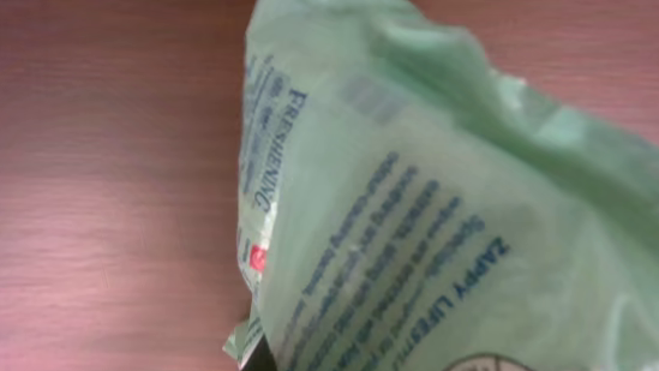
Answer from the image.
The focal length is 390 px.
Operator: Are the camera and pixel (244, 325) separated by more than 20 centimetres?
Robot: nope
Operator: How far back from the lens is pixel (17, 165)? Roughly is fine. Write numbers in words.
Robot: eleven centimetres
Operator: Camera distance of pixel (159, 187)? Roughly is fine. Write numbers in words.
Robot: eleven centimetres
Operator: Which of pixel (297, 336) and pixel (0, 24) is at the front, depth-wise?
Robot: pixel (297, 336)
Operator: From this vantage point, how far off is pixel (12, 318)? Roughly is fine. Write numbers in words.
Robot: fourteen centimetres
Operator: Pixel (175, 288) is how far from the camera? Roughly is fine. Write numbers in words.
Robot: thirteen centimetres
Operator: In the actual world, pixel (175, 288) is how far from pixel (12, 318)? Roughly is fine. Write numbers in words.
Robot: six centimetres
